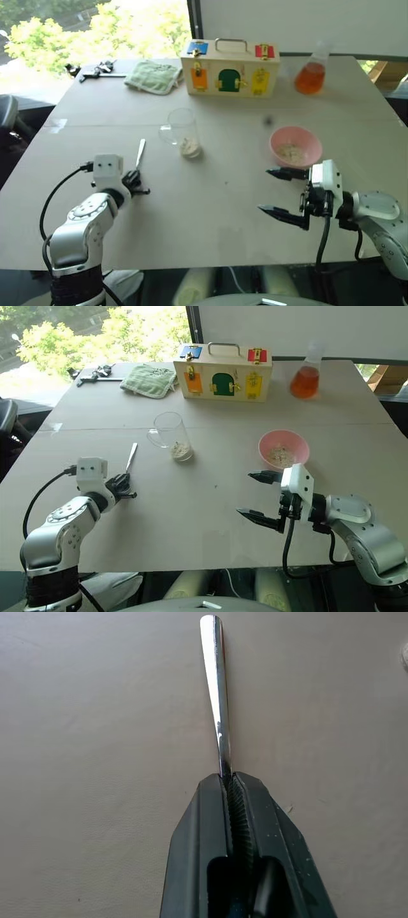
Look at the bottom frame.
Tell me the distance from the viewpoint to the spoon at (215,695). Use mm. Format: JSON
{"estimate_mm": 119}
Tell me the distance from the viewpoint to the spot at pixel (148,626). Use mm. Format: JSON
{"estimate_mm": 140}
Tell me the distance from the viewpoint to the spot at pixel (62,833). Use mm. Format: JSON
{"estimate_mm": 96}
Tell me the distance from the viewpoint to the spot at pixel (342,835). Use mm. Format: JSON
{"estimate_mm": 95}
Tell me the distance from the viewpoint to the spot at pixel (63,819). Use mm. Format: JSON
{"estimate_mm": 98}
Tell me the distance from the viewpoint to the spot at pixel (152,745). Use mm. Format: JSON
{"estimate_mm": 109}
